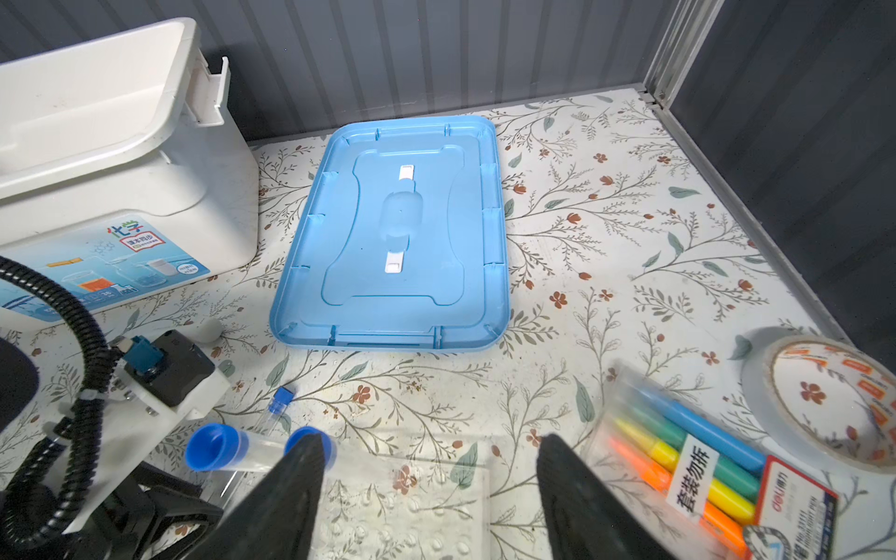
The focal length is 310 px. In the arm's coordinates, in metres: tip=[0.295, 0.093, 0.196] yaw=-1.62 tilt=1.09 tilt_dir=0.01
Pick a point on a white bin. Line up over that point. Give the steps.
White bin: at (129, 171)
Where the gripper would land: (454, 488)
Gap right in the picture ≈ -0.237 m
Gap up in the picture ≈ 0.190 m
Picture right, in the arm's axes = (cos(yaw), sin(yaw)) = (cos(-1.62), sin(-1.62)) = (-0.049, -0.999)
Picture up, in the arm's axes = (-sin(yaw), cos(yaw)) = (0.999, -0.049)
Move = gap right · picture right + gap up · picture up = -0.237 · (-0.049, -0.999) + 0.190 · (0.999, -0.049) = (0.201, 0.227) m
Target = tip + move = (0.295, 0.093) + (0.201, 0.227) = (0.496, 0.320) m
Length of the move = √(0.201² + 0.227²) = 0.303 m
Already lined up (within 0.02 m)? 0.303 ≥ 0.02, so no
